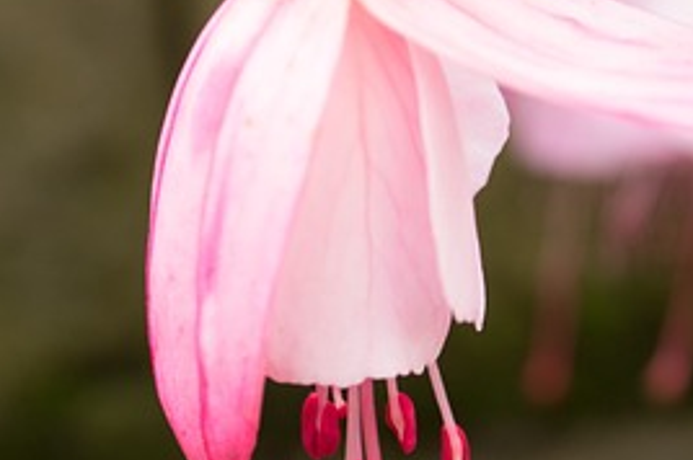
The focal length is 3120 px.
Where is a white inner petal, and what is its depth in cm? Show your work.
Pixel: (360, 233)
Opposite edges: (347, 383), (381, 27)
Size in pixels = √((381 - 347)² + (383 - 27)²) = 358 px
Physical size ≈ 2.1 cm
Distance = focal length · physical size / size in pixels = 3120 · 2.1 / 358 = 18.3 cm
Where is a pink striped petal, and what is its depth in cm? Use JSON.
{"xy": [639, 58], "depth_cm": 17.5}
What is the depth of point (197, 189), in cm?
17.8
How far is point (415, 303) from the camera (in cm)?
18.6
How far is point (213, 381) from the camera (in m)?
0.173
